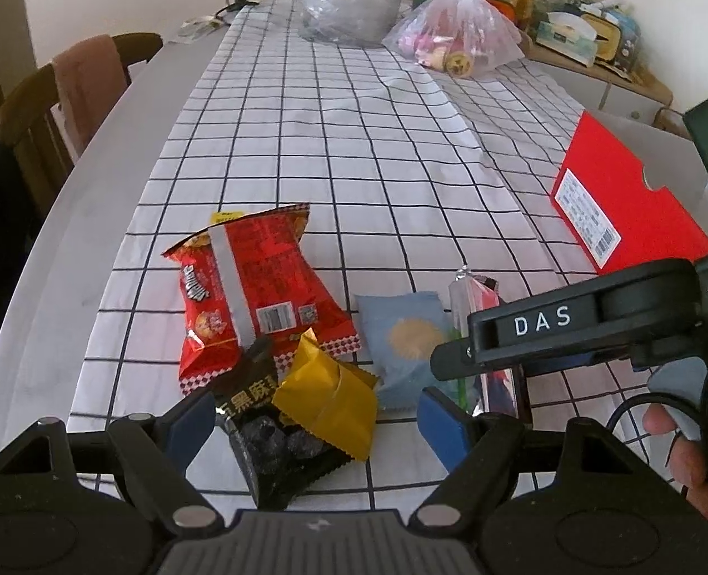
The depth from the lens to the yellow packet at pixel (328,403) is 7.3 in.
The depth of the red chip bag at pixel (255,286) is 8.7 in.
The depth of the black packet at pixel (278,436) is 6.9 in.
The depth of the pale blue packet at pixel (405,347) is 9.1 in.
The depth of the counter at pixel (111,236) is 11.3 in.
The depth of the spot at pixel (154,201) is 12.5 in.
